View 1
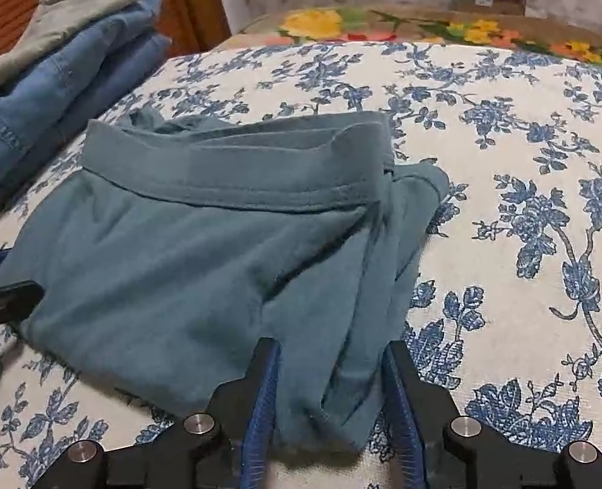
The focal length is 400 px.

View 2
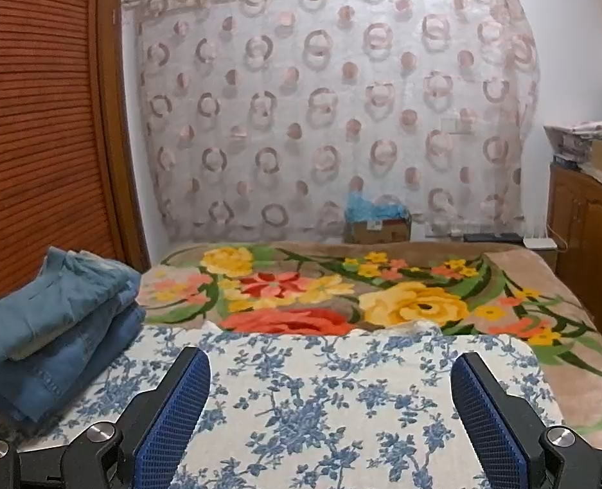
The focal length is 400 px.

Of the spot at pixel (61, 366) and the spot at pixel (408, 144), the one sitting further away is the spot at pixel (408, 144).
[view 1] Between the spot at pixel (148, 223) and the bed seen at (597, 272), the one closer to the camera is the bed seen at (597, 272).
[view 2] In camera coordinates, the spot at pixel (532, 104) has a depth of 1.812 meters.
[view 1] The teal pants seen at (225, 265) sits 0.153 meters from the camera.
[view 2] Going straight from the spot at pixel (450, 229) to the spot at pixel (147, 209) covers 1.867 meters.
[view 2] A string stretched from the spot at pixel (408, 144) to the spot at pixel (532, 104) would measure 0.759 meters.
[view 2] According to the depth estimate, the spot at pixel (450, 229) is 2.121 meters from the camera.
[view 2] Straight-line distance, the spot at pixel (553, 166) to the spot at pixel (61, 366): 2.329 meters.
